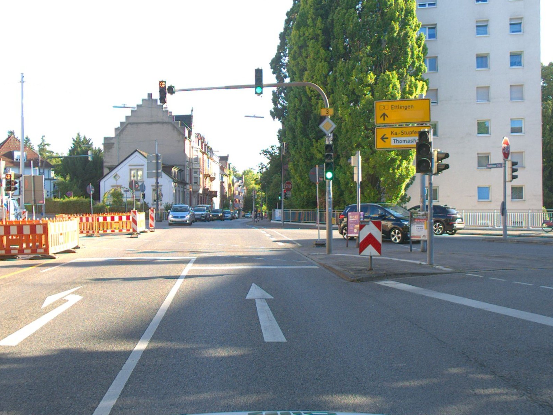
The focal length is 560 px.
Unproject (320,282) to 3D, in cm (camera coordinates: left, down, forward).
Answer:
(-92, 149, 1165)

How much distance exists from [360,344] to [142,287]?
5.59 m

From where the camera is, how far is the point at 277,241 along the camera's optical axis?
81.4 ft

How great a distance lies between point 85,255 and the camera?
1800 centimetres

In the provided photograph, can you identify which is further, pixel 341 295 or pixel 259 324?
pixel 341 295

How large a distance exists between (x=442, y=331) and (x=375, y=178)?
39.2 m

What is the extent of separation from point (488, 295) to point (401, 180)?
33.4 metres

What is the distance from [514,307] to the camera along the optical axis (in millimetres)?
8971

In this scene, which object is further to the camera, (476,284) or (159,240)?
(159,240)

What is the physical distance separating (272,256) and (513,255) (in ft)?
24.2

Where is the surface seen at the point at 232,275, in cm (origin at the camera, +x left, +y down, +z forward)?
(102, 149, 1285)

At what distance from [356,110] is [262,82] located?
24.4 metres

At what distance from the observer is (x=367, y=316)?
815cm

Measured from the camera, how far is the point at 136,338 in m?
6.66

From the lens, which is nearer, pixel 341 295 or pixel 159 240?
pixel 341 295

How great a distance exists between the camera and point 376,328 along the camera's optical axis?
730 cm

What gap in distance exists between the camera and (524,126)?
4870 cm

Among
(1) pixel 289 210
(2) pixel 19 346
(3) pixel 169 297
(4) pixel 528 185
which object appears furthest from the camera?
(1) pixel 289 210

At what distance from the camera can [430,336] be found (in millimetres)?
6948

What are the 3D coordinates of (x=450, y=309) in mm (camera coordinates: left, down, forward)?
(-2718, 1506, 8775)

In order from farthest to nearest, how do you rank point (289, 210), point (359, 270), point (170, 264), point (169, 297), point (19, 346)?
point (289, 210)
point (170, 264)
point (359, 270)
point (169, 297)
point (19, 346)

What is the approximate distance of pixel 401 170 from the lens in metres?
42.3

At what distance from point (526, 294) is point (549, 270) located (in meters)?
4.16
